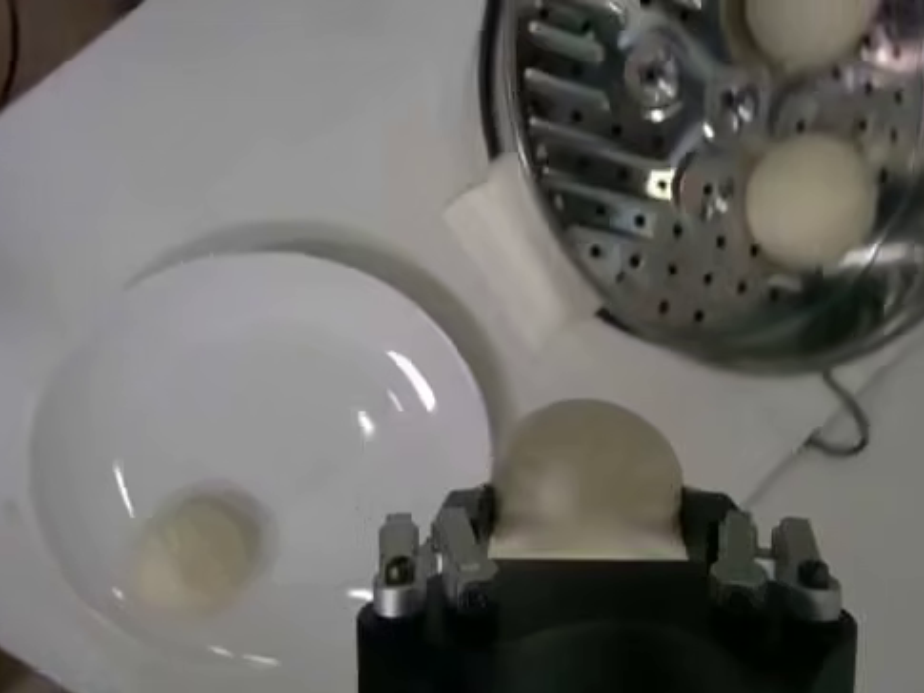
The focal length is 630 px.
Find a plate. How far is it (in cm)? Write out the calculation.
Location: (267, 385)
Edges: (112, 622), (382, 284)
Apparent size = sqrt((382 - 112)**2 + (622 - 284)**2) = 433 px
Real size ~ 32.5 cm
Depth = focal length * real size / apparent size = 630 * 32.5 / 433 = 47.3 cm
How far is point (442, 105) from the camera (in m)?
0.461
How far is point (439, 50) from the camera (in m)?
0.454
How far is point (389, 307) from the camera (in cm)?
45.6
